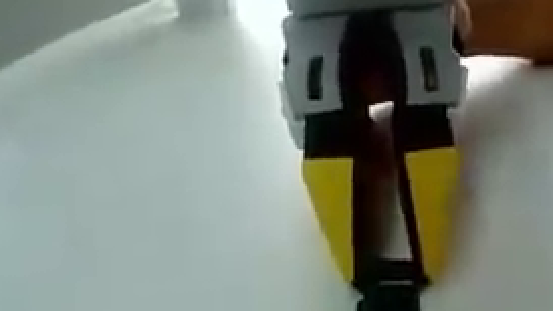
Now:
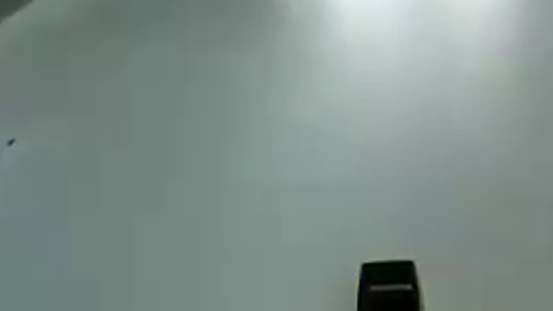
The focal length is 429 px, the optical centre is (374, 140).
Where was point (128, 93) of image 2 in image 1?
[69, 132]
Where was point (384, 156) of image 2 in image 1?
[213, 179]
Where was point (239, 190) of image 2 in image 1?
[106, 199]
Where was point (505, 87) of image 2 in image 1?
hidden
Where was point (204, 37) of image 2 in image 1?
[140, 91]
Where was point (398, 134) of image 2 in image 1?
[233, 163]
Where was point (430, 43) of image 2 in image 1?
hidden
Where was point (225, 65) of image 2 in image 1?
[142, 113]
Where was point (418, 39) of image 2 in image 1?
hidden
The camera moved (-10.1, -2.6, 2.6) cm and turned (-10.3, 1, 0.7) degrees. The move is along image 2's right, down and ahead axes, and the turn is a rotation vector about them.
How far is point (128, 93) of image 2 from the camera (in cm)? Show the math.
In image 1: (69, 132)
Lens distortion: too large to triangulate
Depth ≈ 28.4 cm
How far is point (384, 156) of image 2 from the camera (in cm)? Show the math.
In image 1: (213, 179)
Lens distortion: too large to triangulate
Depth ≈ 20.6 cm
